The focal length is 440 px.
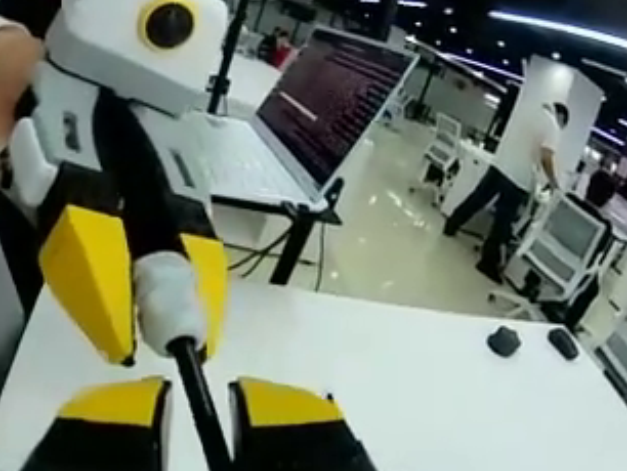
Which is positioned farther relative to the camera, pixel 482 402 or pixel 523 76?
pixel 523 76

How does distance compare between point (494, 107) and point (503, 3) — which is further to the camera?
point (494, 107)

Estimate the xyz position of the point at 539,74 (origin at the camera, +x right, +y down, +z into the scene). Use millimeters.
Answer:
(3365, -2095, 5267)

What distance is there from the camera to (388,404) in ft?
1.734

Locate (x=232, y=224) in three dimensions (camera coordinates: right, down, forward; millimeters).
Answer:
(-388, -54, 2049)

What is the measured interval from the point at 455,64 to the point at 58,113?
19.612 ft

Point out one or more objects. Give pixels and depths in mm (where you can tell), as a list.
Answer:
- gland (164, 300): 116 mm
- cable (185, 365)

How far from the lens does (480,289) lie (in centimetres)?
316.1

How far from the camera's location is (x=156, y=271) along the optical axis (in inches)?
4.77

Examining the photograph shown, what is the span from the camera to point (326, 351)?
0.576 m

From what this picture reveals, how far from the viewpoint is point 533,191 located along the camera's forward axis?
326.2 centimetres

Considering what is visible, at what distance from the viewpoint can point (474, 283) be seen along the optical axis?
320.6 cm

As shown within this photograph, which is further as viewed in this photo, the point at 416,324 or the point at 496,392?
the point at 416,324

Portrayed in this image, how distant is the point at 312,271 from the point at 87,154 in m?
2.286

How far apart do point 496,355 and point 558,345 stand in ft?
0.898

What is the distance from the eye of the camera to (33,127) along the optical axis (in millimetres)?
130

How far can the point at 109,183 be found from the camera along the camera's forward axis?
0.450ft

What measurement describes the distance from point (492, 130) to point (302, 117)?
571.1 cm
